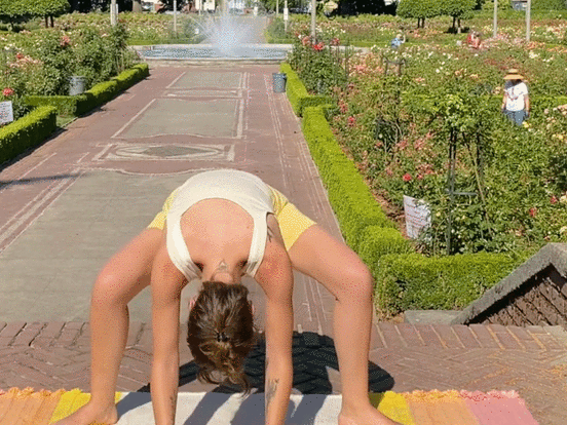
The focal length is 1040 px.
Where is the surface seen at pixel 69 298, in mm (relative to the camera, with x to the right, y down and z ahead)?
(-1644, 658, 7926)

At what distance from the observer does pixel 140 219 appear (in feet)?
36.6

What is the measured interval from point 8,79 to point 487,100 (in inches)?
543

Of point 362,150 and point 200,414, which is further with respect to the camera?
point 362,150

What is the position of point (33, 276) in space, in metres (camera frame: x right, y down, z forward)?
(-2.09, 0.54, 8.64)

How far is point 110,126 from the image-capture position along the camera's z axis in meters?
19.8

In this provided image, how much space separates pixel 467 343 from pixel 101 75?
2245 centimetres

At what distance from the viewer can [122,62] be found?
30.7 m

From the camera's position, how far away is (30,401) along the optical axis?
4.67 metres

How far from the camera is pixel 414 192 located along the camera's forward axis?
9.78m

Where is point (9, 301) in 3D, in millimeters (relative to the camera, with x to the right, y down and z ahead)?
(-2086, 677, 7865)

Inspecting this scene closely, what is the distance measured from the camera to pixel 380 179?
11.8 m

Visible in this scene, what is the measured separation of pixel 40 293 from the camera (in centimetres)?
811

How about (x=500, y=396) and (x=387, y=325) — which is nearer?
(x=500, y=396)

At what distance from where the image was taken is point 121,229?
1056 cm

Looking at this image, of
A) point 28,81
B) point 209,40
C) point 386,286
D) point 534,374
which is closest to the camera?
point 534,374

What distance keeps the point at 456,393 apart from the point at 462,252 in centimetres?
391

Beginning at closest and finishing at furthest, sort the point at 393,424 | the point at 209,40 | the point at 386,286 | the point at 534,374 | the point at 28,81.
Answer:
the point at 393,424 → the point at 534,374 → the point at 386,286 → the point at 28,81 → the point at 209,40

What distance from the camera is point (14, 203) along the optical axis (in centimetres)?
1205

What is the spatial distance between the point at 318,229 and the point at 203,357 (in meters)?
0.97

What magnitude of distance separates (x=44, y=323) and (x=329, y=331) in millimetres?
1915

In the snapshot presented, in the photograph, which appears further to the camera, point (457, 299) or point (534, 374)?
point (457, 299)

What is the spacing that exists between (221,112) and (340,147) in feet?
26.3
